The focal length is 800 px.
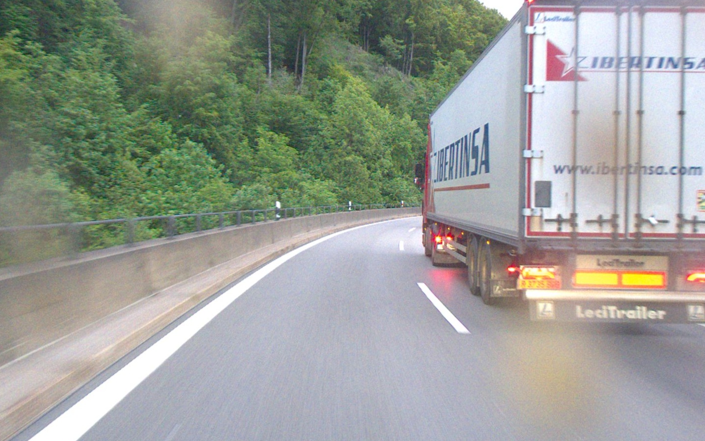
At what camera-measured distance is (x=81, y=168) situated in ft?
232

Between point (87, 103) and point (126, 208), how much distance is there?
12.6 metres

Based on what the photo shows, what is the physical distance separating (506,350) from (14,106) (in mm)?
71199

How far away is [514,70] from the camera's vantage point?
10401mm

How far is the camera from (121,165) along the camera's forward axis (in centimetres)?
7379

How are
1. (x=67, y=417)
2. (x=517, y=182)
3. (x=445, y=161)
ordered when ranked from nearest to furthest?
(x=67, y=417) → (x=517, y=182) → (x=445, y=161)

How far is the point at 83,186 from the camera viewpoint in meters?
68.2

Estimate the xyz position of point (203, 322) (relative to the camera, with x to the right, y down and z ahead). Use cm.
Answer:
(-187, 123, 1000)

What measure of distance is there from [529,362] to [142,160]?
7120 centimetres

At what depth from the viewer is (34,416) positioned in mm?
5396

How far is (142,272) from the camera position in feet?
37.0

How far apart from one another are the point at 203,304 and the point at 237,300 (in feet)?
2.67

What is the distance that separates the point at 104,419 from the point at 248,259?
45.2ft

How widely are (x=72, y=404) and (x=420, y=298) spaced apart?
7.95 meters

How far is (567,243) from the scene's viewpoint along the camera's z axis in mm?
8947

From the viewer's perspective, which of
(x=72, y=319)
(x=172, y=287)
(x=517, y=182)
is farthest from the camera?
(x=172, y=287)

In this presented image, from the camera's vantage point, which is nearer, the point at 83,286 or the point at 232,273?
the point at 83,286

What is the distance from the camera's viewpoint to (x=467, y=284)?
16.1 metres

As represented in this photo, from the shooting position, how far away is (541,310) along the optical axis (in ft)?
29.7

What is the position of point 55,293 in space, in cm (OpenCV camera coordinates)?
(-296, 69, 793)

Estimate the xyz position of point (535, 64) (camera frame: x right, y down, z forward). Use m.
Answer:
(2.07, -1.68, 8.96)

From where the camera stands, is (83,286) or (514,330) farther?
(514,330)

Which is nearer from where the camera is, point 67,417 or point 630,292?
point 67,417
